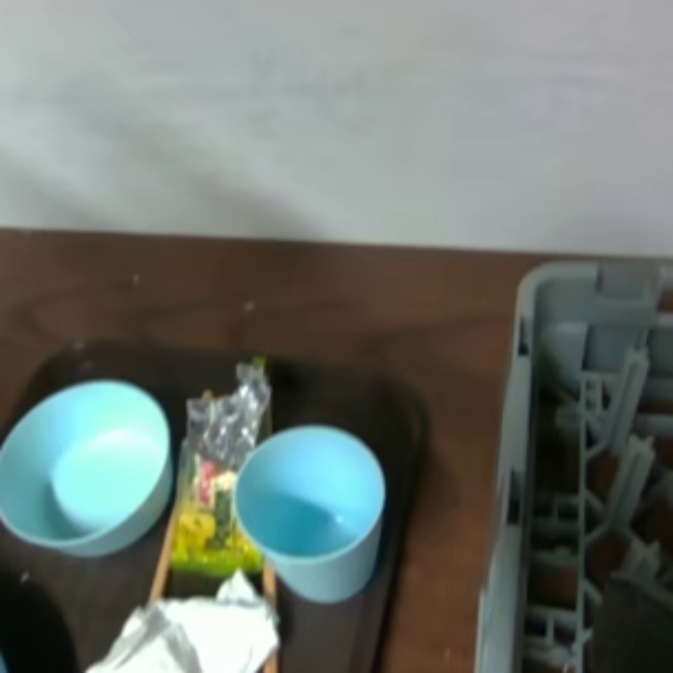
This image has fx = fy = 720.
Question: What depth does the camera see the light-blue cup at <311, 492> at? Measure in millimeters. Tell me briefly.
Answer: The light-blue cup at <311, 492> has a depth from the camera of 407 millimeters.

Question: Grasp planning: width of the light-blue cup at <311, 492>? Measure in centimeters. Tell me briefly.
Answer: Width-wise, the light-blue cup at <311, 492> comes in at 7.7 centimeters.

